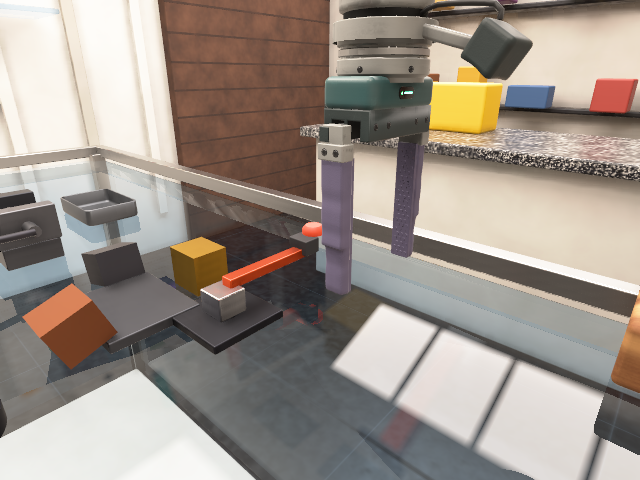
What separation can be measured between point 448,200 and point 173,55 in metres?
1.829

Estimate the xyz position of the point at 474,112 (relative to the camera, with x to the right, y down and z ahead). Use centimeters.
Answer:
(69.7, -57.5, 185.1)

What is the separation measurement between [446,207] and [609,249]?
61.1cm

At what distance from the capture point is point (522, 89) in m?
2.303

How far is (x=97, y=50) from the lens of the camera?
2201 mm

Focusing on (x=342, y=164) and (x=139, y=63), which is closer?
(x=342, y=164)

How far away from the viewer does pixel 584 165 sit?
1.355m

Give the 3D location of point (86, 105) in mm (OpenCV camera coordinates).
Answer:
(-1250, -720, 2197)

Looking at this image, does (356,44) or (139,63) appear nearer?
(356,44)

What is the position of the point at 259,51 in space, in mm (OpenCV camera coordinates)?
(-427, -1329, 2894)

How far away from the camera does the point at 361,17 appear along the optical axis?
248mm

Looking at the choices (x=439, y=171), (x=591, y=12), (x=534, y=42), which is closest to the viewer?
(x=439, y=171)

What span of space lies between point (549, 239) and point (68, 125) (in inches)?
93.67

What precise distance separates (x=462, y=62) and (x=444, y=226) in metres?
1.492

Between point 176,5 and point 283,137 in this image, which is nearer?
point 176,5

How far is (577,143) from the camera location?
1.660m

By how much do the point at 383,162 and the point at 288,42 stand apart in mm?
1659

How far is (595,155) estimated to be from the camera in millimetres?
1416

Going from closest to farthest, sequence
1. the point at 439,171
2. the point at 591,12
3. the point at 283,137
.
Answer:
the point at 439,171
the point at 591,12
the point at 283,137

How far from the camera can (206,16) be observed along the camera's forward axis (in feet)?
8.323

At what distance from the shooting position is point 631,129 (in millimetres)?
2245

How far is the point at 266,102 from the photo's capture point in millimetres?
3055

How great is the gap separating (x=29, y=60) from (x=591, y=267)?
8.644 feet
